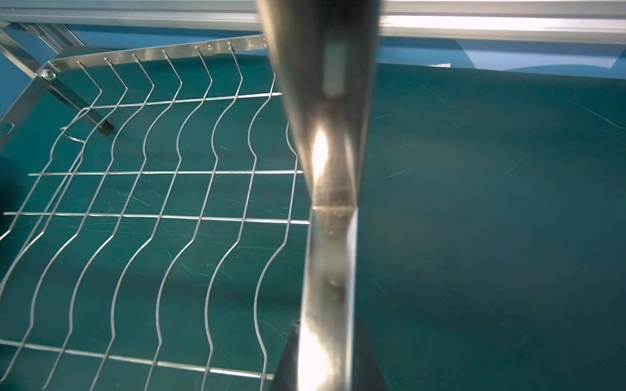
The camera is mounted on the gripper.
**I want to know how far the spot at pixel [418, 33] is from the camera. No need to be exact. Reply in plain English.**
Seen from the camera, the spot at pixel [418, 33] lies at a depth of 0.21m.

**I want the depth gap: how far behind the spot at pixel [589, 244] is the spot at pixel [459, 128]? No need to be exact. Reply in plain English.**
Along the optical axis, the spot at pixel [459, 128] is offset behind the spot at pixel [589, 244] by 0.06m.

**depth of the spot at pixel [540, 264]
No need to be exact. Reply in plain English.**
From the lens, the spot at pixel [540, 264] is about 0.18m away.

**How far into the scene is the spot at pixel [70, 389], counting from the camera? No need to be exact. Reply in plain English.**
From the viewpoint of this photo, the spot at pixel [70, 389] is 0.20m away.

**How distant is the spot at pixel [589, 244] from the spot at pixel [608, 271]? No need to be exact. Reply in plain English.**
The straight-line distance between the spot at pixel [608, 271] and the spot at pixel [589, 244] is 0.02m.

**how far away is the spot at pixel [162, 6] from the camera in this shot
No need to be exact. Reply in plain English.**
The picture puts the spot at pixel [162, 6] at a depth of 0.27m.

